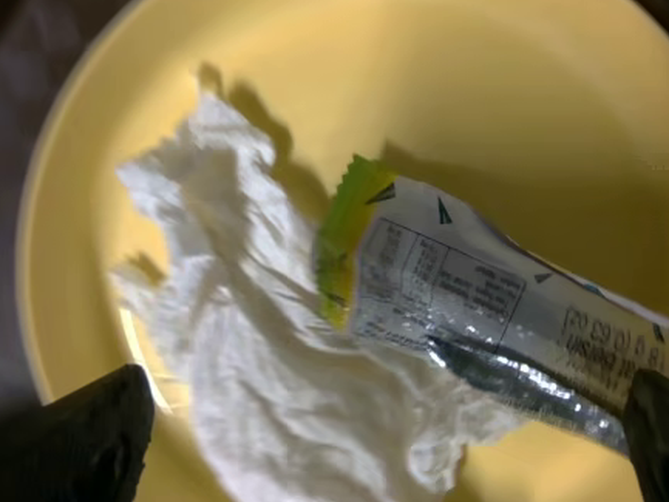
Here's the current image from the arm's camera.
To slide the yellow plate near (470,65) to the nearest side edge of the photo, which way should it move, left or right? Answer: Right.
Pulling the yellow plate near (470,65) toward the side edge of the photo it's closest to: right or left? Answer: Right.
